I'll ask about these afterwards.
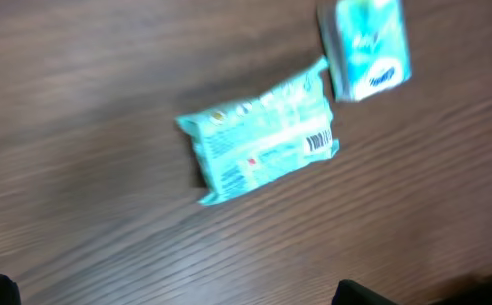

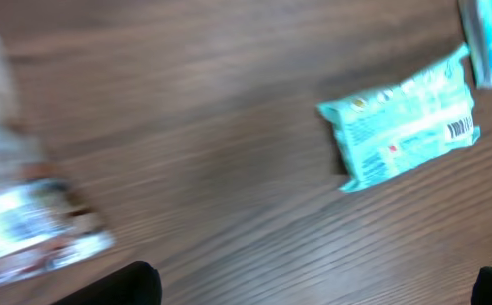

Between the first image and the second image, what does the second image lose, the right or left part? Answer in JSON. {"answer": "right"}
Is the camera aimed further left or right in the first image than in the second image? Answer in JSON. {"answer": "right"}
